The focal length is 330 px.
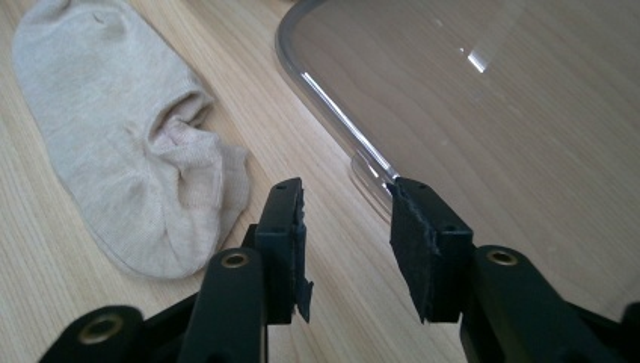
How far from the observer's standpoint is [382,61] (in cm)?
19.0

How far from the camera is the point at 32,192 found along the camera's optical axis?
168 mm

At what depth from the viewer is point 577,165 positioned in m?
0.17

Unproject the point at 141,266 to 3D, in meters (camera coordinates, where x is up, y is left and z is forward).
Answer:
(-0.040, 0.084, 0.154)

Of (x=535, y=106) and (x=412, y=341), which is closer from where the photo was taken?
(x=412, y=341)

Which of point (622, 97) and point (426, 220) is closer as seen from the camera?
point (426, 220)

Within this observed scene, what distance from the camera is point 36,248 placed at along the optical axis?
15.9cm

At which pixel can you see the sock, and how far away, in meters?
(127, 152), 0.174 meters

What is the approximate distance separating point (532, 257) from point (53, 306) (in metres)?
0.23

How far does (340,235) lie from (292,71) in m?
0.10

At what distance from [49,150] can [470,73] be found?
236 millimetres

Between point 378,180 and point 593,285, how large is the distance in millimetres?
111

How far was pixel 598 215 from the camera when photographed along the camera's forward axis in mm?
162

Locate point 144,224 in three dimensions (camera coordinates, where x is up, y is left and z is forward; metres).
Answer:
(-0.021, 0.086, 0.160)

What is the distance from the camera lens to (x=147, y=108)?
181mm

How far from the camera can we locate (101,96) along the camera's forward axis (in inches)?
7.29

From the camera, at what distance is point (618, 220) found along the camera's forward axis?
0.529 ft

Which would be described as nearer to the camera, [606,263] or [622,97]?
[606,263]

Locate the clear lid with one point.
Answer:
(482, 114)
